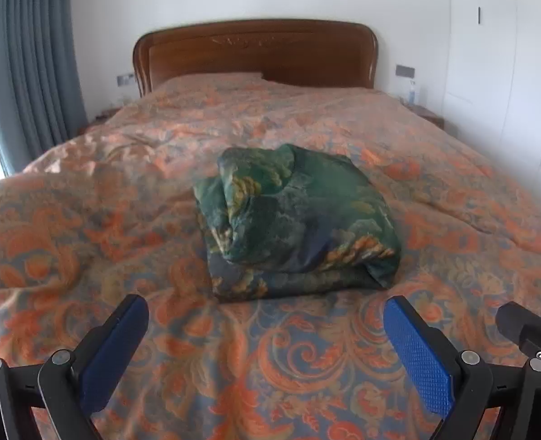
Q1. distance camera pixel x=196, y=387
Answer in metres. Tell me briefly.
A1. 0.213 meters or so.

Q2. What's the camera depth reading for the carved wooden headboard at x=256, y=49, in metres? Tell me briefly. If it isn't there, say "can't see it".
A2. I'd estimate 1.637 meters.

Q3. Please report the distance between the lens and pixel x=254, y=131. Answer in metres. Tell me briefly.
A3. It's 0.882 meters away.

